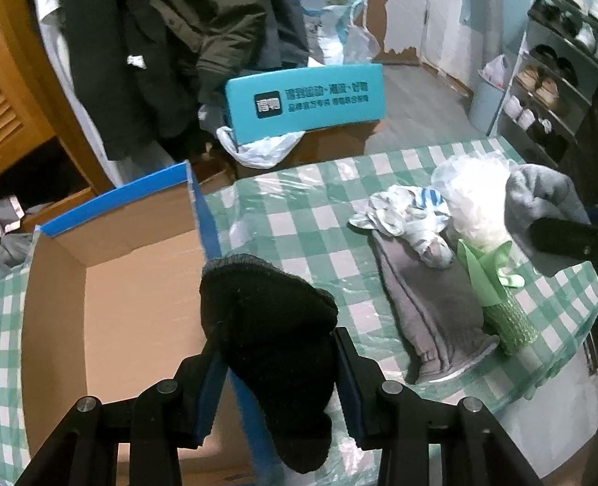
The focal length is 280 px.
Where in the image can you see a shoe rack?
(555, 80)

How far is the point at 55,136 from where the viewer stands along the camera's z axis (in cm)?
47.1

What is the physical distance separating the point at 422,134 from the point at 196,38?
38.56 inches

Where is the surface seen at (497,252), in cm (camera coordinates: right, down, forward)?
(22.2, 0.7, 25.7)

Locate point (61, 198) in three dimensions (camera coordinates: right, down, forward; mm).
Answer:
(-778, -165, 678)

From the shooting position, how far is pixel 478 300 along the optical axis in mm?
251

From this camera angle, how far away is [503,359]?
24.8 centimetres

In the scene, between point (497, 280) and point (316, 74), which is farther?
point (316, 74)

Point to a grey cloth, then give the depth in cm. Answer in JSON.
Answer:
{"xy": [431, 300], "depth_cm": 26.1}

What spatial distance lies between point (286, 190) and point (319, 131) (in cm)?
27.0

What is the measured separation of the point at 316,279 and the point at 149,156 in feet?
2.186

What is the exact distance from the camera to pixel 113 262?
338 mm

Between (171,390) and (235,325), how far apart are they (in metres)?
0.031

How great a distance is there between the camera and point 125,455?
0.199 meters

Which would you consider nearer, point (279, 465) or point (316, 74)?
point (279, 465)

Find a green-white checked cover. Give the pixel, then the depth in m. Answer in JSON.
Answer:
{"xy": [307, 227], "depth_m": 0.355}

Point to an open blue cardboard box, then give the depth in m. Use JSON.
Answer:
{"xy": [110, 309], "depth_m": 0.301}

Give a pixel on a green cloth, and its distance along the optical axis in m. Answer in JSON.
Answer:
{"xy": [490, 273], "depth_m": 0.263}

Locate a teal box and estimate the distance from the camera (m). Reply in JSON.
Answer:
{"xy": [307, 98], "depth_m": 0.512}

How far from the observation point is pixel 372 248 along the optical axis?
0.348m

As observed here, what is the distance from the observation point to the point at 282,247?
33.2 cm

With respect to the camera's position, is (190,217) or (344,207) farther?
(344,207)

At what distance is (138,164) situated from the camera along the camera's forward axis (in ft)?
2.194
